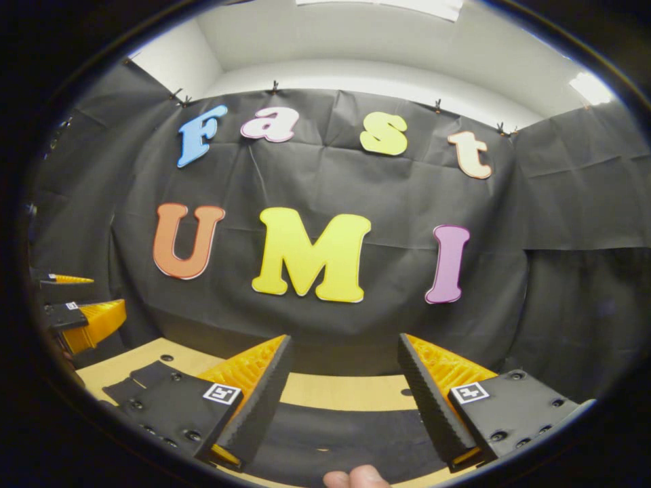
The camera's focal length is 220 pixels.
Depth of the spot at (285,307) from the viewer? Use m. around 0.625 m
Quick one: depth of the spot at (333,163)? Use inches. around 27.8 in
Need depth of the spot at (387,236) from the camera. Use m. around 0.668 m
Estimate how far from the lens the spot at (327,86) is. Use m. around 0.793 m
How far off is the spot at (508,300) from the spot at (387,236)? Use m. around 0.614 m
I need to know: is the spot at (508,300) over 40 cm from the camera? yes
